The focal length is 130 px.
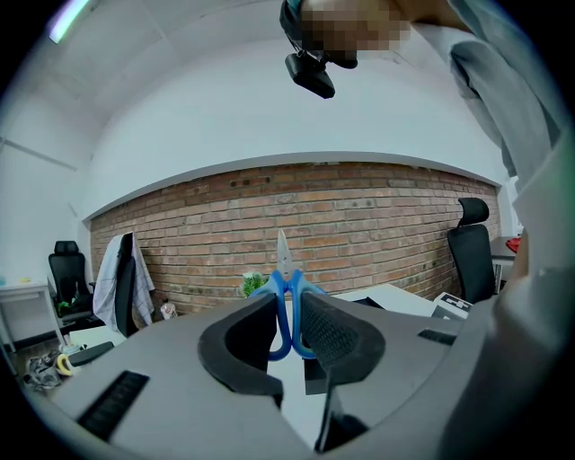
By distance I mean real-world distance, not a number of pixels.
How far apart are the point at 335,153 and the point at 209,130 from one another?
0.69 m

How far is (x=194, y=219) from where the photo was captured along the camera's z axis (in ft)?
2.38

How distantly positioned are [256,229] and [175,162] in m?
0.62

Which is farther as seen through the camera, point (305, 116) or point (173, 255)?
point (173, 255)

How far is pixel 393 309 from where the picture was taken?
0.40m

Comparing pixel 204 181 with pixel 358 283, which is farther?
pixel 204 181

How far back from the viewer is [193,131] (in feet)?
2.00

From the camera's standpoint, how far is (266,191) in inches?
28.30

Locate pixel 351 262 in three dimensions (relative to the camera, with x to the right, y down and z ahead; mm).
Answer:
(342, 185, 676)

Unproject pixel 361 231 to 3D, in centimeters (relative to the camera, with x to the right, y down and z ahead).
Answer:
(40.3, 1.6, 68.8)

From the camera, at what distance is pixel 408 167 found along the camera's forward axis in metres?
0.70

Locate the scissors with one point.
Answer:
(284, 269)

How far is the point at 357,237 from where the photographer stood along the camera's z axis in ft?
2.25

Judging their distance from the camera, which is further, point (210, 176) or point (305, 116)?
point (210, 176)

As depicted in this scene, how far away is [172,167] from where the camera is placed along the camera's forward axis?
0.60 meters

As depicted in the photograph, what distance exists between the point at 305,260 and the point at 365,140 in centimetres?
70.0

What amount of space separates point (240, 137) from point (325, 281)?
0.86 metres

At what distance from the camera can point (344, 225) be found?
0.69 metres
